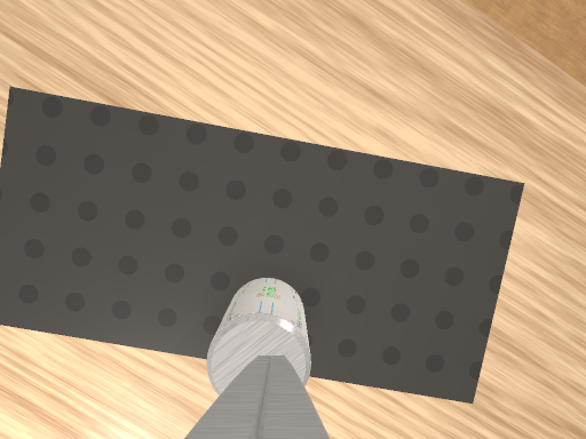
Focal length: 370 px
nearer the camera? the can at <260, 332> or the surface at <230, 65>
The can at <260, 332>.
Now find how far the surface at <188, 96> is from the can at <260, 332>. Roughly is fine.
0.23 m.
If I'm looking through this camera, how far away is the surface at <4, 53>? Roughly is fine.
0.34 m.
I want to know how far the surface at <411, 213> is from the surface at <228, 65>. Roughly is fine.
0.23 m.
